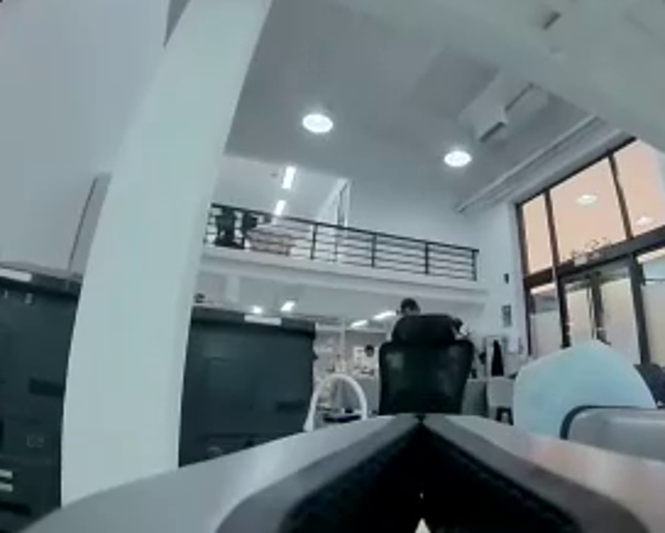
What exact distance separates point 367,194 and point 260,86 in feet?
9.376

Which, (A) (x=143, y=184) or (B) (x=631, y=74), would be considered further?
(B) (x=631, y=74)

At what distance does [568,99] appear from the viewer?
1659 mm

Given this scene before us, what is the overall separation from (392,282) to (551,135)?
152.16 inches

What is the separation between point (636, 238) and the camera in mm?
4131

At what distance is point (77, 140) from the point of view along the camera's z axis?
6.254 ft

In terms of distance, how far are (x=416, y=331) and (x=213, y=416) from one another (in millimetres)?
1089

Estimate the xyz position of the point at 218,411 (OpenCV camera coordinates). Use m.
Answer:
(-0.378, 0.470, 1.183)

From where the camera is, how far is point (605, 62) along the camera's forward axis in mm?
1549

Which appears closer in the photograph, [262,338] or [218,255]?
[262,338]

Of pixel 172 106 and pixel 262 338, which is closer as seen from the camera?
pixel 172 106

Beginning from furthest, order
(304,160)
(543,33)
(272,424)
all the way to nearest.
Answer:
(304,160) > (543,33) > (272,424)

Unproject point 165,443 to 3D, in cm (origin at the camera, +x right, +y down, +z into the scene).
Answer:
(-34.6, 35.4, 71.0)

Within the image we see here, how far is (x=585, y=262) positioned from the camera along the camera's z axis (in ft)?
16.479

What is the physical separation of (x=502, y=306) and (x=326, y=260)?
3475 millimetres

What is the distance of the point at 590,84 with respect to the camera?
1.526 m

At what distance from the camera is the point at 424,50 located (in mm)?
4448

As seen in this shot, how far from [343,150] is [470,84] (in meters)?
2.775

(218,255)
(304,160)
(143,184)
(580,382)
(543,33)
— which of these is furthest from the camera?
(304,160)

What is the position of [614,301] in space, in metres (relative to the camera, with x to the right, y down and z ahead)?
(4.158, 0.609, 4.468)

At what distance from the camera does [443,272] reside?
23.637 ft

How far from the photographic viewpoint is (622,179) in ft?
14.688

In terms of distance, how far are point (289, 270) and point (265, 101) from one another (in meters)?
2.850
